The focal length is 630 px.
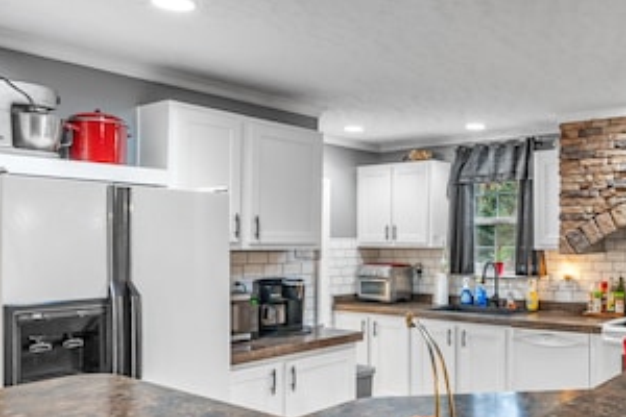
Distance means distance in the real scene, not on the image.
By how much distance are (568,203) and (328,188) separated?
236 centimetres

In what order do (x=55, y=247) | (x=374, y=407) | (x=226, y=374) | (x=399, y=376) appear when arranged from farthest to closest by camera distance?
(x=399, y=376) → (x=226, y=374) → (x=55, y=247) → (x=374, y=407)

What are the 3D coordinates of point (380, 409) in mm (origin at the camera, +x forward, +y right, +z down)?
(2250, 249, 721)

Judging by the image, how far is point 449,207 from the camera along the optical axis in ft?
18.3

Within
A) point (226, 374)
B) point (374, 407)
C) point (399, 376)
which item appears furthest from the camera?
point (399, 376)

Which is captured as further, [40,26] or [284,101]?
[284,101]

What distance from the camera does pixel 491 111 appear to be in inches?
173

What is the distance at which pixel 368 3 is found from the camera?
253 centimetres

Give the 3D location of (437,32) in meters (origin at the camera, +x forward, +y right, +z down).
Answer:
(2.81, 0.56, -0.79)

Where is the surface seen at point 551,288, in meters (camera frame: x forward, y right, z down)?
(4.94, 1.97, 0.66)

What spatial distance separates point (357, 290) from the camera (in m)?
6.12

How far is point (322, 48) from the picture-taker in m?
3.16

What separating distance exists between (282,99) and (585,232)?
224 centimetres

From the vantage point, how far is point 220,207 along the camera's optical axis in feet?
10.5

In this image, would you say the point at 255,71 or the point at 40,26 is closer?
the point at 40,26

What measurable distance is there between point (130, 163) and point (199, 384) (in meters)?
1.32

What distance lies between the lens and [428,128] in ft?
17.1

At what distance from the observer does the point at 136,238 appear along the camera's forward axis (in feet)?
9.54

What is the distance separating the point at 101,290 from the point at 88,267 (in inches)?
4.2

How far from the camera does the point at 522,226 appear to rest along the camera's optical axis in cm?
506

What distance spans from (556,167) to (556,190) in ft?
0.60

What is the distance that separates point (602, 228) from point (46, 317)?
328cm

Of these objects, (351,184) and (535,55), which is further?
(351,184)
